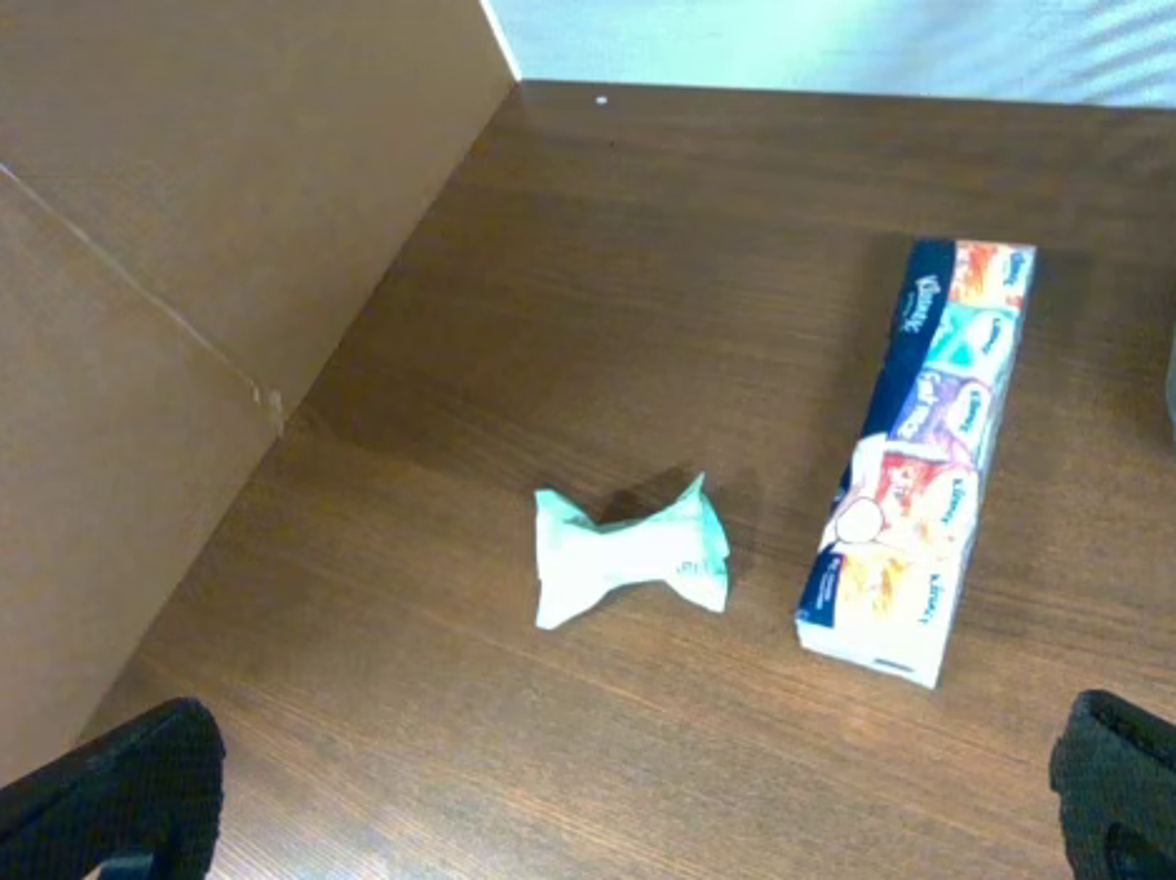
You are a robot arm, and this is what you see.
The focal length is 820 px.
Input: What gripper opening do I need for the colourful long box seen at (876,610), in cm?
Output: 6.7 centimetres
